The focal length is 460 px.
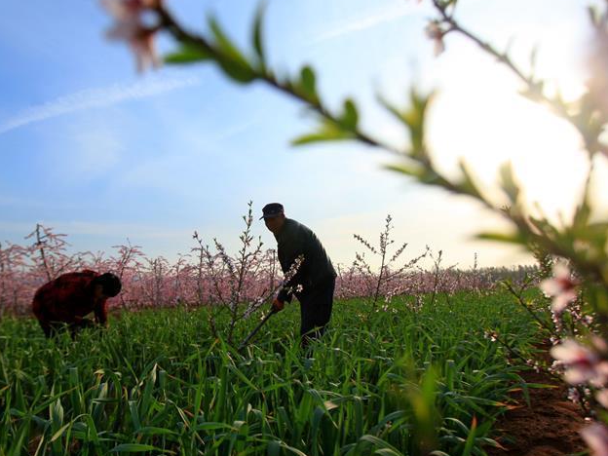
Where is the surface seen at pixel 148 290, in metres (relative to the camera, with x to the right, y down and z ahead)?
(-5.39, 2.18, 15.42)

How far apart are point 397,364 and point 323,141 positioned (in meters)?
2.95

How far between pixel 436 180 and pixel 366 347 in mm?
4500

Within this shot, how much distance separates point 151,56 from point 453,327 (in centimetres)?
606

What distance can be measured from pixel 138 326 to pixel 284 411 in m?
4.63

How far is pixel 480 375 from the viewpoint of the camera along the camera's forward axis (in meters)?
3.88

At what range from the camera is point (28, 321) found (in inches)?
349

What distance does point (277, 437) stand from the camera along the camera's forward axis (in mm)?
2550

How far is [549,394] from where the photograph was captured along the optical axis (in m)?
4.28

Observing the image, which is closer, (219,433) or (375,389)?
(219,433)

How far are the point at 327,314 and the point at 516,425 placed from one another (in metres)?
3.49

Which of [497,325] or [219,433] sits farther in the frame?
[497,325]

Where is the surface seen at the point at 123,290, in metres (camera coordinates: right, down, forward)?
(-6.11, 2.12, 14.95)

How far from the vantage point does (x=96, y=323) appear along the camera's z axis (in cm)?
677

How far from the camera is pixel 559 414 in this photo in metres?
3.66

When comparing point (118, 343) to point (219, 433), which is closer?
point (219, 433)

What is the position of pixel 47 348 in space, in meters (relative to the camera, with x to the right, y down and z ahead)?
(-2.93, 1.37, 4.97)

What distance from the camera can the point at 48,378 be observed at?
416 centimetres

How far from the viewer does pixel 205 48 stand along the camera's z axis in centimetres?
49

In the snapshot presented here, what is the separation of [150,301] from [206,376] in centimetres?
1191

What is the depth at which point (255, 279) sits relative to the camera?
16.0m

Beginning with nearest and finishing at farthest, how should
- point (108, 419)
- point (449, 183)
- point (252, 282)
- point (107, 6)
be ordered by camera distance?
1. point (107, 6)
2. point (449, 183)
3. point (108, 419)
4. point (252, 282)

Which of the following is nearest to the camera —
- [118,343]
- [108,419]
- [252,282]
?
[108,419]
